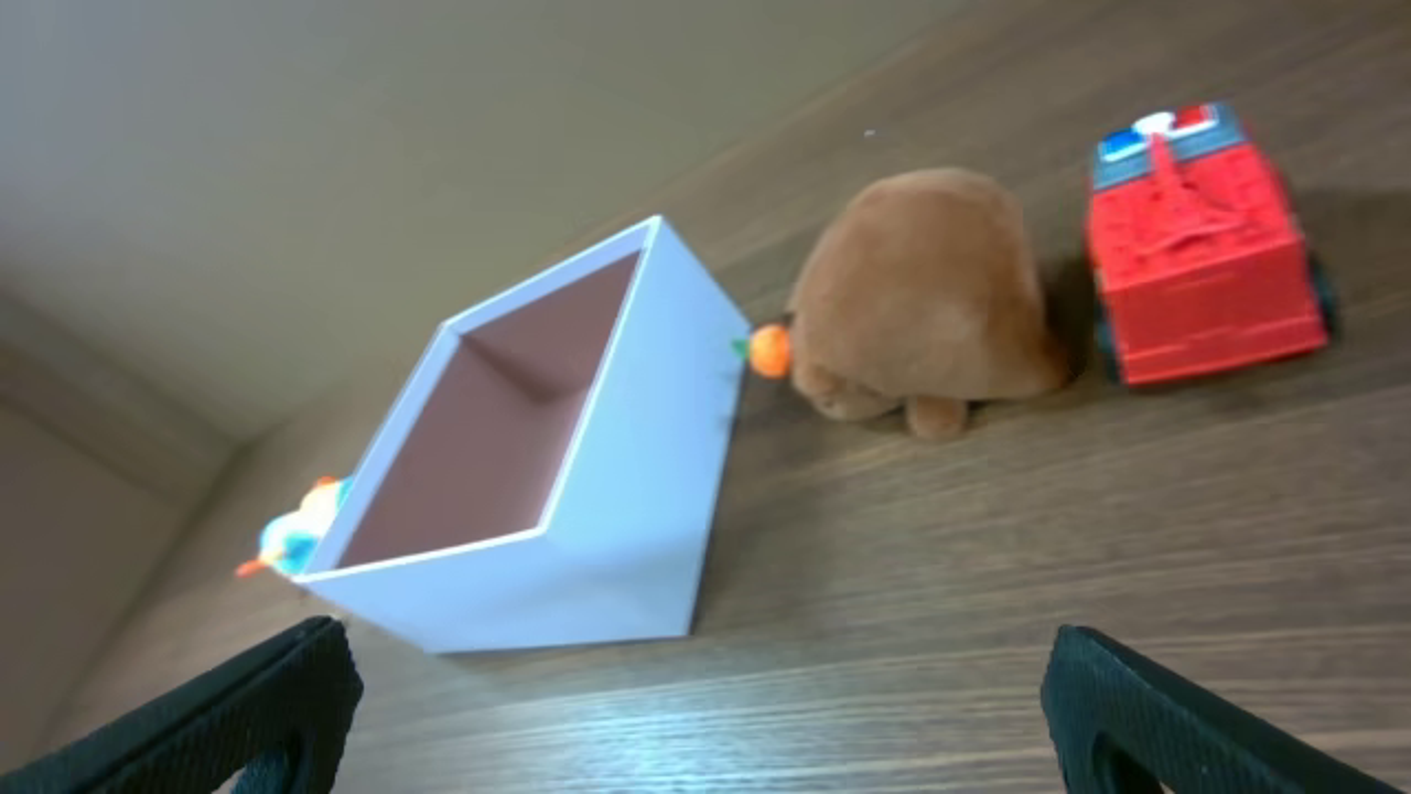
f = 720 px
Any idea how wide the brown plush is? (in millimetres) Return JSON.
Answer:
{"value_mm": 96}
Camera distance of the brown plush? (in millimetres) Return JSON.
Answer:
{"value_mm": 261}
